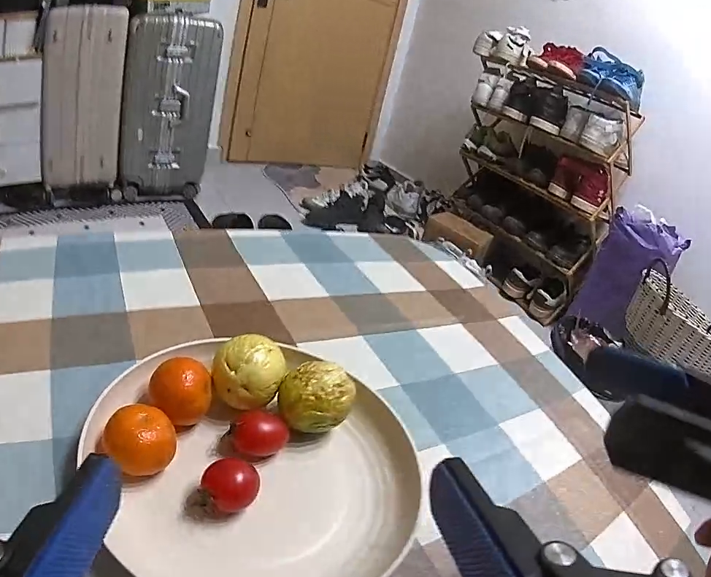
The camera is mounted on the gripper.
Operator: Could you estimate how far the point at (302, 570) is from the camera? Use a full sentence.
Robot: The camera's distance to the point at (302, 570) comes out to 0.23 m.
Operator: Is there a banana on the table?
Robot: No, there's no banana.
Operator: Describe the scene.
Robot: A round, pale plate holding orange, red and yellow-green produce sits on a table with a checked cloth, with gripper jaws at the edges of the view. Behind the table are two suitcases, a wooden door and shoes scattered on the floor. A shoe rack full of footwear stands against the wall on the right.
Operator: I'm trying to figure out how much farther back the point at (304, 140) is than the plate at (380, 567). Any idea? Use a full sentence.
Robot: Subtracting the depth of the plate at (380, 567) from that of the point at (304, 140) gives 2.75 m.
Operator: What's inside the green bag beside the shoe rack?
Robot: The bag beside the shoe rack is purple, not green, and its contents can't be made out.
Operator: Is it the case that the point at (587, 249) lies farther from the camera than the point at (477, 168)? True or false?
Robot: False
